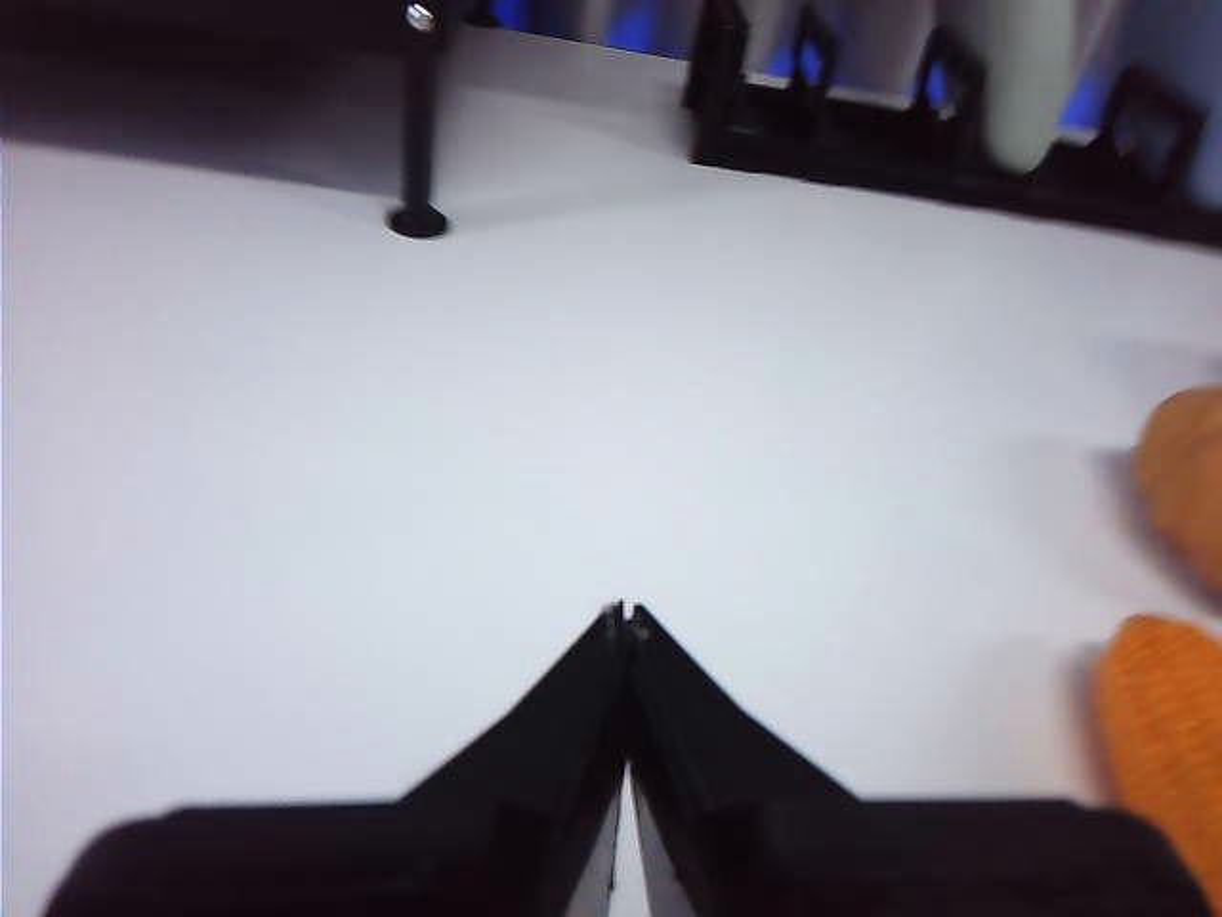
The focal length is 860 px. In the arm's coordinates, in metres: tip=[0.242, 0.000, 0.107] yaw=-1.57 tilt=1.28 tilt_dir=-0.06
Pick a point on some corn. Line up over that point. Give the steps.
Corn: pixel (1169, 747)
Going straight down, the gripper lands: below the picture
Offset right in the picture ≈ 0.145 m
Offset up in the picture ≈ 0.036 m
Picture right, in the arm's axes = (cos(yaw), sin(yaw)) = (cos(-1.57), sin(-1.57)) = (0.001, -1.000)
Picture up, in the arm's axes = (-sin(yaw), cos(yaw)) = (1.000, 0.001)
Move = offset right × picture right + offset up × picture up = 0.145 × (0.001, -1.000) + 0.036 × (1.000, 0.001) = (0.036, -0.145) m
New position = tip + move = (0.242, 0.000) + (0.036, -0.145) = (0.278, -0.145) m
Distance to move = √(0.036² + (-0.145)²) = 0.149 m
Lined up to begin with (within 0.02 m)? 0.149 ≥ 0.02, so no
